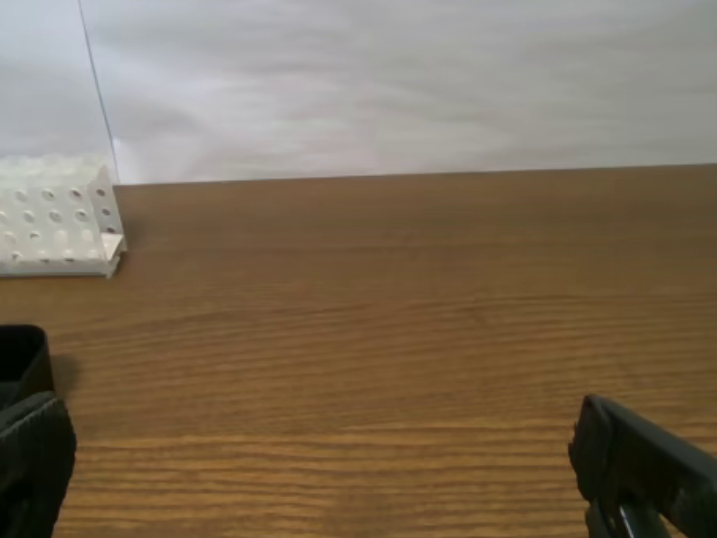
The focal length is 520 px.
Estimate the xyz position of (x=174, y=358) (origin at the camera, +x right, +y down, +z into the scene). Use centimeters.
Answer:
(-13.0, 6.3, 35.7)

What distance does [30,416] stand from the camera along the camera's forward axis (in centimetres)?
8.2

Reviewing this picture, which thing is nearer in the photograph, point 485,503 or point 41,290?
point 485,503

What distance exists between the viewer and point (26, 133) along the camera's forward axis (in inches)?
21.89

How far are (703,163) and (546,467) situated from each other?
569mm

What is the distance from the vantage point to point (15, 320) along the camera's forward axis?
38.5 cm

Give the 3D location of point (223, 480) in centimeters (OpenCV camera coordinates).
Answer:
(-7.4, 11.6, 27.7)

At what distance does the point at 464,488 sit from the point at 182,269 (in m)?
0.297

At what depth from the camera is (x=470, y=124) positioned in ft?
2.013

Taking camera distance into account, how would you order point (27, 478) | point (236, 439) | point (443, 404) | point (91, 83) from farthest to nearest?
point (91, 83)
point (443, 404)
point (236, 439)
point (27, 478)

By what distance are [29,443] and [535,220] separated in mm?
525

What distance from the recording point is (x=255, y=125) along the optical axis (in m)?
0.584

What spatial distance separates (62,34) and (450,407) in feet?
1.705

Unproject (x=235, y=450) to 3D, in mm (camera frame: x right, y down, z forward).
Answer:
(-72, 105, 294)

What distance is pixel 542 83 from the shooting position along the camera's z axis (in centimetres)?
59.6

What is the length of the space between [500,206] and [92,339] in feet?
1.379

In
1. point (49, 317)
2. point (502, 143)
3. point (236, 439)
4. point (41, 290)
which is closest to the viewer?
point (236, 439)

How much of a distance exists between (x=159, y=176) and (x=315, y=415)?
409mm

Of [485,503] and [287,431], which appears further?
[287,431]

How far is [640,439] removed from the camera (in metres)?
0.079

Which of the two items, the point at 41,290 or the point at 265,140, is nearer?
the point at 41,290

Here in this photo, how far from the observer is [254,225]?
1.720 ft

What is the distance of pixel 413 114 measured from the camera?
59.9 cm
